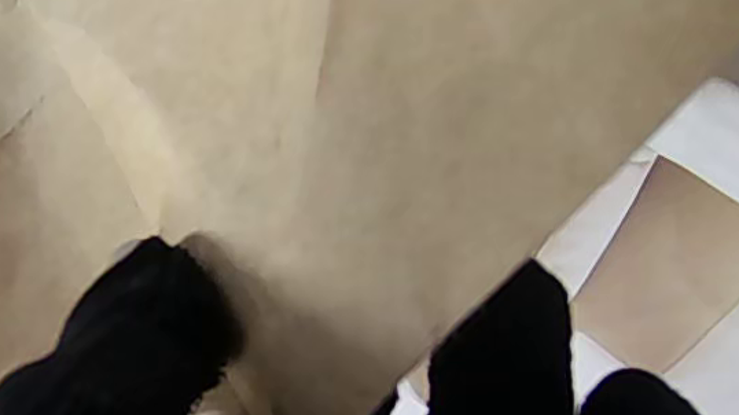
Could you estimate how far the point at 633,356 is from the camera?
1.436 ft

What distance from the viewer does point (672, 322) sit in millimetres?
442

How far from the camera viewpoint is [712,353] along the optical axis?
1.411 ft

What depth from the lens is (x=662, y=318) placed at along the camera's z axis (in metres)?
0.44

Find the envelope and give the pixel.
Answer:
(290,77)

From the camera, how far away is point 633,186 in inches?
19.21

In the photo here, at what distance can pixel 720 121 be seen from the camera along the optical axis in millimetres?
498

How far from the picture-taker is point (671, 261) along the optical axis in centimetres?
45.9
